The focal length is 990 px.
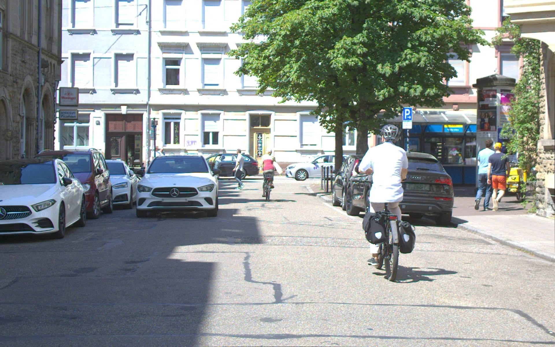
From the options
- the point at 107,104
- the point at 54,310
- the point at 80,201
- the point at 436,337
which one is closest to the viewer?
the point at 436,337

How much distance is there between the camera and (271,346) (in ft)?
25.1

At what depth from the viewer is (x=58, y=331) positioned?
8.36 m

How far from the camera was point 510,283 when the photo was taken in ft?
39.1

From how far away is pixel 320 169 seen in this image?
52.2 meters

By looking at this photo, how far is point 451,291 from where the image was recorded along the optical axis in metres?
10.9

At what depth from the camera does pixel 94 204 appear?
806 inches

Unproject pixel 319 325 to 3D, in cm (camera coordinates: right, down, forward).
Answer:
(37, 133, 850)

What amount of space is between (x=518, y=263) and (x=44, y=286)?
677cm

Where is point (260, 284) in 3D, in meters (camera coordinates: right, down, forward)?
(-0.17, 1.27, 11.14)

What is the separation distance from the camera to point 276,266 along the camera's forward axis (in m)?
12.8

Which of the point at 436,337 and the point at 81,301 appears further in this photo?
the point at 81,301

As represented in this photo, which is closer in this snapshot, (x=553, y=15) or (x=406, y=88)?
(x=553, y=15)

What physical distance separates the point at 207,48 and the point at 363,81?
2898 cm

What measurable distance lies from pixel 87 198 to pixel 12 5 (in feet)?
51.3

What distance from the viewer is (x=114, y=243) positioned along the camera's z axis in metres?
16.1

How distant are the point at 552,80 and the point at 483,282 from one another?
12851mm

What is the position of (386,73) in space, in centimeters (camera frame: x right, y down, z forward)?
(407, -352, 3634)

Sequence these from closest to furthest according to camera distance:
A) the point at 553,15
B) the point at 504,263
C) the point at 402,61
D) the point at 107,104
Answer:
1. the point at 504,263
2. the point at 553,15
3. the point at 402,61
4. the point at 107,104

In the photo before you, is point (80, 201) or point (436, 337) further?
point (80, 201)

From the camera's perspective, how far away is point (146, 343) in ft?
25.5

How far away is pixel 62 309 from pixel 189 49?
51421mm

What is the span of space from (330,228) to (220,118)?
42.6m
